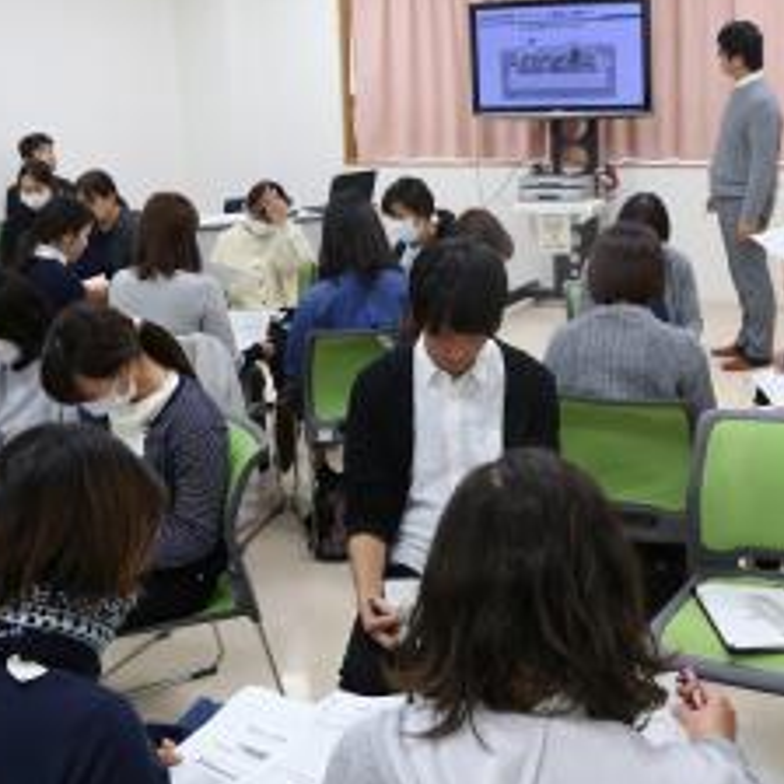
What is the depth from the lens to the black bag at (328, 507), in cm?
381.0
